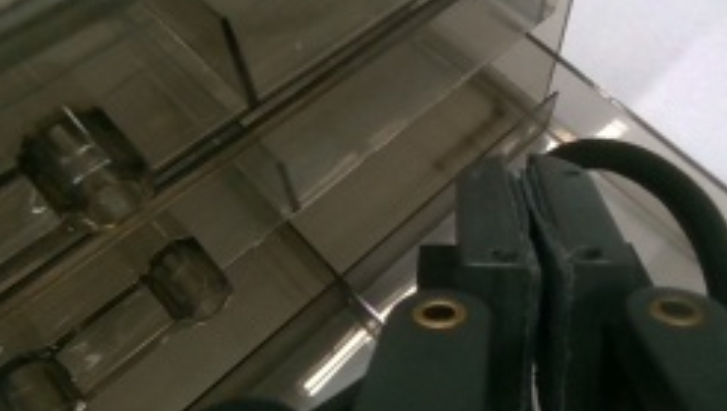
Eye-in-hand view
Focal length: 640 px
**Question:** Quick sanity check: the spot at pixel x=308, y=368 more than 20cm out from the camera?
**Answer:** no

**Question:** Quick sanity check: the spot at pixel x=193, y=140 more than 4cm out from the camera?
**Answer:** yes

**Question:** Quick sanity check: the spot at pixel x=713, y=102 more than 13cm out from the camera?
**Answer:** yes

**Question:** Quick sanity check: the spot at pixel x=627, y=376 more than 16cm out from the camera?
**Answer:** no

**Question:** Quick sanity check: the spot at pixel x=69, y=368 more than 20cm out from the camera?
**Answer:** no

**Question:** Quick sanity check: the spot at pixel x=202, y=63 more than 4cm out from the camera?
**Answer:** yes

